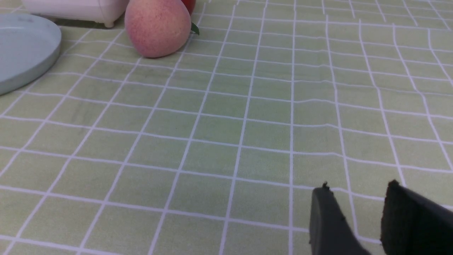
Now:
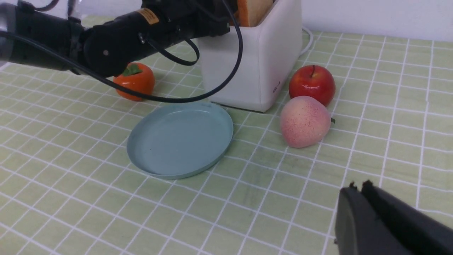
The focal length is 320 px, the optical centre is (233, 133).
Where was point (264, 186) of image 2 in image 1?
[104, 99]
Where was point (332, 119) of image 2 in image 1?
[196, 30]
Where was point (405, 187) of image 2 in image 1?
[278, 83]
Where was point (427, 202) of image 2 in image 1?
[302, 93]
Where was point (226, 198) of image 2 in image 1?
[45, 117]
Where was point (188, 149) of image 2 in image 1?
out of view
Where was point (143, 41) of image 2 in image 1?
moved
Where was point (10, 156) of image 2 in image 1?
out of view
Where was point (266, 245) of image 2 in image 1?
[102, 163]
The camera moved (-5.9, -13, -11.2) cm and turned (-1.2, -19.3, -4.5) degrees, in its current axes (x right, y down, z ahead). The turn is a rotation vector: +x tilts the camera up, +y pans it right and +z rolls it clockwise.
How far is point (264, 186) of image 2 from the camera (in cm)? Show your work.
Match in image 1: (104, 99)
Lens distortion: small
Corrected for the turn = (104, 99) rotated by (1.2, 19.3, 4.5) degrees = (221, 90)
Parallax in y = 90 - 186 = -96 px
Pixels from centre = 90 - 133 = -43 px
Depth = (focal length · move down - pixels from centre · move ahead) / parallax = (320 · (-13) - (-43) · (-11.2)) / (-96) = (-4160 - 481.6) / (-96) = -4641.6 / (-96) = 48.4 cm
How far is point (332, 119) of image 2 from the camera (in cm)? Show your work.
Match in image 1: (196, 30)
Lens distortion: small
Corrected for the turn = (196, 30) rotated by (1.2, 19.3, 4.5) degrees = (314, 22)
Parallax in y = 22 - 119 = -97 px
Pixels from centre = 22 - 133 = -111 px
Depth = (focal length · move down - pixels from centre · move ahead) / parallax = (320 · (-13) - (-111) · (-11.2)) / (-97) = (-4160 - 1243.2) / (-97) = -5403.2 / (-97) = 55.7 cm
